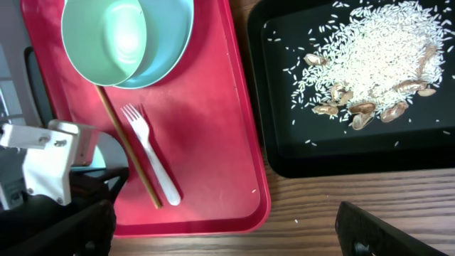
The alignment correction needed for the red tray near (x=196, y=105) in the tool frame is 39 millimetres left and 29 millimetres down.
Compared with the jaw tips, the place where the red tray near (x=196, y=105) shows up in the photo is higher.
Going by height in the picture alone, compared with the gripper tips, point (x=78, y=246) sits lower.
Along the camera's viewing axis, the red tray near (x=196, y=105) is 305 millimetres out.
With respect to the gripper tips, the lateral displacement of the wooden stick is 120 millimetres left.
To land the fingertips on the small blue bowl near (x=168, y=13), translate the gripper 72 millimetres left, 81 millimetres up and 243 millimetres forward.
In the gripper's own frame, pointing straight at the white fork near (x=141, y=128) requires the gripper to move down.
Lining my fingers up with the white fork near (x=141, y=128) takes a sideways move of 122 millimetres left.
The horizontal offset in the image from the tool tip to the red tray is 39 millimetres left.
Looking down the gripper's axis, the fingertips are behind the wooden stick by 208 millimetres.
